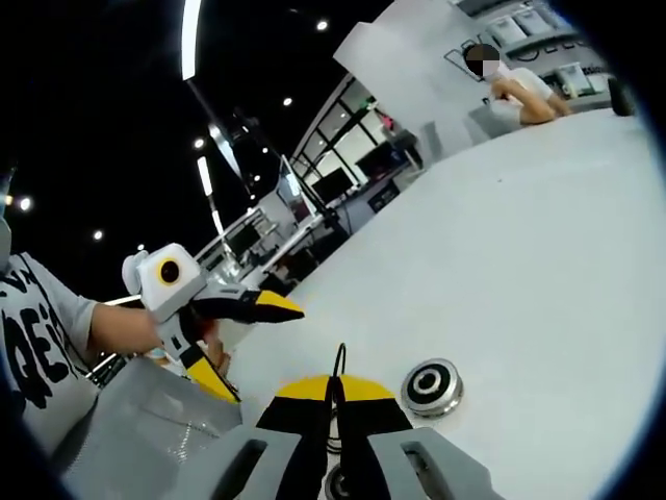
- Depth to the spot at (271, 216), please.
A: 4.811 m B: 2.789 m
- A: 4.811 m
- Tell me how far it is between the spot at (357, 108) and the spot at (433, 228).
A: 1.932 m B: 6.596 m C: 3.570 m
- C: 3.570 m
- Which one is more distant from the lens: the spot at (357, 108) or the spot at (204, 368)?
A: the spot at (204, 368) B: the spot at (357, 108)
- B: the spot at (357, 108)
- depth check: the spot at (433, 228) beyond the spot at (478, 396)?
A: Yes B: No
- A: Yes
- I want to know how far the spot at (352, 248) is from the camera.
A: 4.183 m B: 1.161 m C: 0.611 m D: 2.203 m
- C: 0.611 m
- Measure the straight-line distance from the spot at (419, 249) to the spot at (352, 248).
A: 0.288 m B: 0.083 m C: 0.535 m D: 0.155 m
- A: 0.288 m
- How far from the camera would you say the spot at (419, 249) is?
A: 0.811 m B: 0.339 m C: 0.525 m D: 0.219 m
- B: 0.339 m
